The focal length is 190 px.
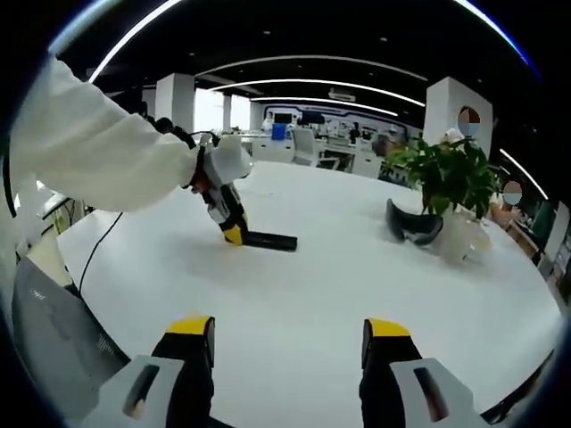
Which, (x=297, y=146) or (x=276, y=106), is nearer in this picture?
(x=297, y=146)

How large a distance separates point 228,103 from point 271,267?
5.52 metres

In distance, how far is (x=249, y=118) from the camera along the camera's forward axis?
15.772 ft

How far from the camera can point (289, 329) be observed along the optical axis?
0.22 meters

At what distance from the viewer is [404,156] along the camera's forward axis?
46.5 cm

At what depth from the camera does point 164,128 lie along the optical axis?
58.37 inches

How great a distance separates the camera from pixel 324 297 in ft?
0.89

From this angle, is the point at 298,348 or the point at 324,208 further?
the point at 324,208

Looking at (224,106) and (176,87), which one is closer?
(176,87)

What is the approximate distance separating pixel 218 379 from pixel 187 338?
0.433 ft

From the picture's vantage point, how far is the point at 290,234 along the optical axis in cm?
41.6

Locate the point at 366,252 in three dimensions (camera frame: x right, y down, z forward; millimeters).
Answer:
(169, 48, 375)

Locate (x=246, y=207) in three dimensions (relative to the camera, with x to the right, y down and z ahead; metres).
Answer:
(-0.115, -0.066, 0.530)

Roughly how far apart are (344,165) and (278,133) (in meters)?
1.41

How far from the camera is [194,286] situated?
26.6 cm

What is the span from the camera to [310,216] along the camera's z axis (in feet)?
1.65

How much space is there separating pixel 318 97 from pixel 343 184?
16.139 feet
